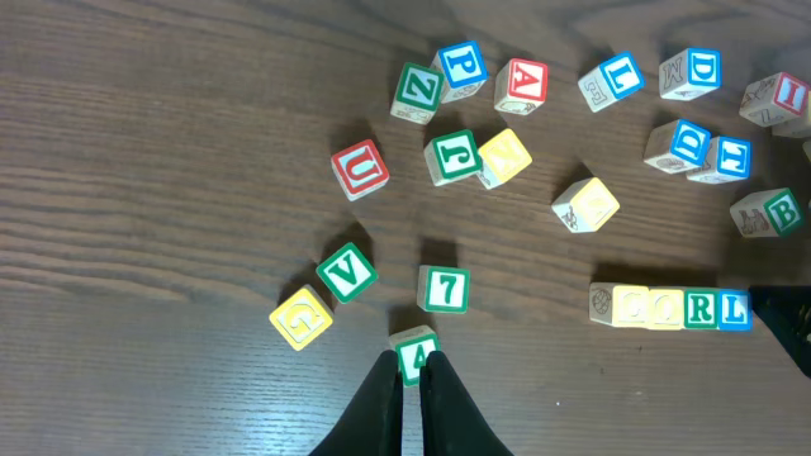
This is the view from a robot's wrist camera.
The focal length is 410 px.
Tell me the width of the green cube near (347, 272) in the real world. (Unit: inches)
1.2
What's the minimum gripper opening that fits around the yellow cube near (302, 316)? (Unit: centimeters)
3.3
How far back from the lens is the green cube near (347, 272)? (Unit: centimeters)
27.1
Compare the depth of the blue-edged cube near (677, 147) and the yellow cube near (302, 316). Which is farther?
blue-edged cube
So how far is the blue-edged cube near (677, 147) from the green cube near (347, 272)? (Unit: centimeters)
26.8
